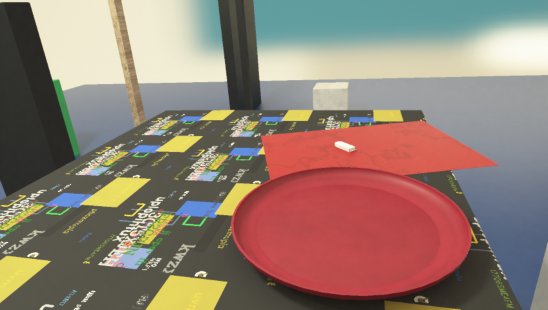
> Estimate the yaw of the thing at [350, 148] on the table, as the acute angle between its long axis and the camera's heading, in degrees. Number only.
30
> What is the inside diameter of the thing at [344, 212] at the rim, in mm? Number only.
264
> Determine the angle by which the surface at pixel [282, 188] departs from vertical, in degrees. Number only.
67
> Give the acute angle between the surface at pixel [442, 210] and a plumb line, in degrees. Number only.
64
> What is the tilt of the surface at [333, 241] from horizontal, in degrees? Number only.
0
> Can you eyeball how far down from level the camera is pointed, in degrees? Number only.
22
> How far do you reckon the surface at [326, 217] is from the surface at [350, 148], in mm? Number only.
238
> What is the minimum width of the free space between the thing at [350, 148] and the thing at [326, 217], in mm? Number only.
113
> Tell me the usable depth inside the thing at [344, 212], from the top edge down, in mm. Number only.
17
